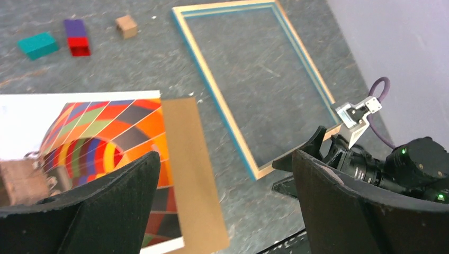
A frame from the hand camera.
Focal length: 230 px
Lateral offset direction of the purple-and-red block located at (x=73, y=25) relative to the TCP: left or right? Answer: Left
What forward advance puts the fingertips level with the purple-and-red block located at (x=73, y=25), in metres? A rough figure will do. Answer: 0.33 metres
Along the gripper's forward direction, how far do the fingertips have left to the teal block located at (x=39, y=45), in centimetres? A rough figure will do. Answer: 28 centimetres
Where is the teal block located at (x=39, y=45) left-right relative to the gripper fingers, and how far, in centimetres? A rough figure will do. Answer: Left: 32 centimetres
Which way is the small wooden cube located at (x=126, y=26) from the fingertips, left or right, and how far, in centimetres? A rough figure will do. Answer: Left: 20 centimetres
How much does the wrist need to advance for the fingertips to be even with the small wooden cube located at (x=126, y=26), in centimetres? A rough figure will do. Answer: 37 centimetres
